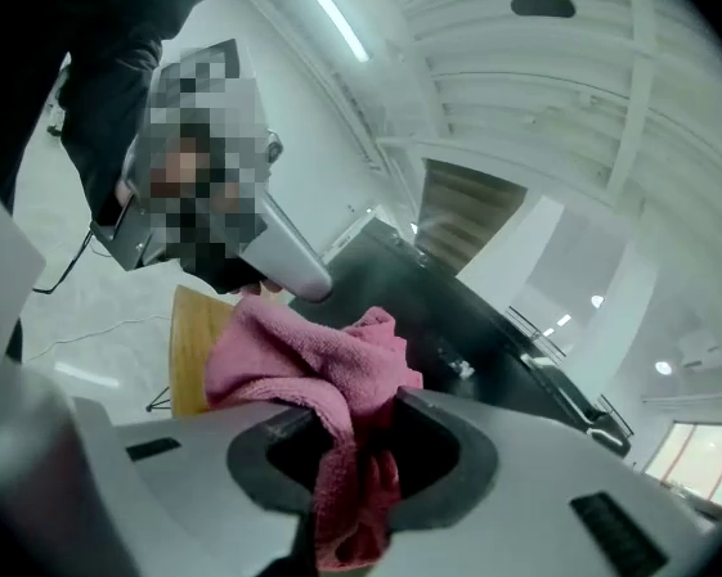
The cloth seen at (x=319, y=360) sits 9cm from the camera.
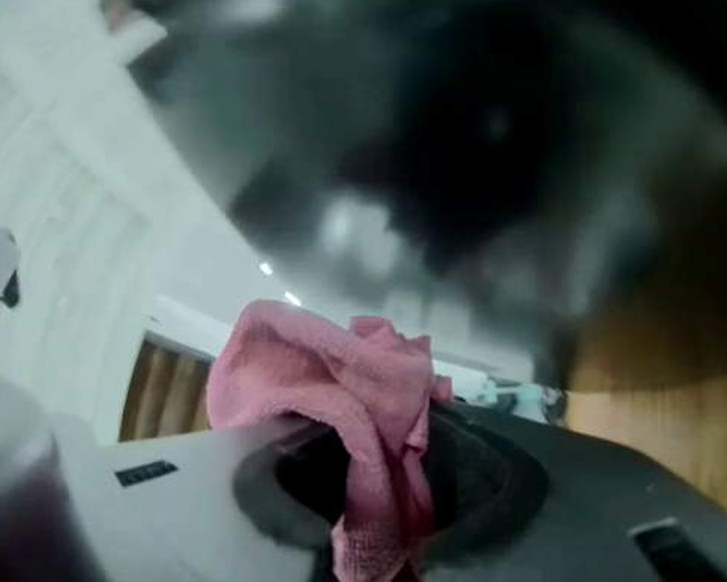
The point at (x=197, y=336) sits 118cm from the camera.
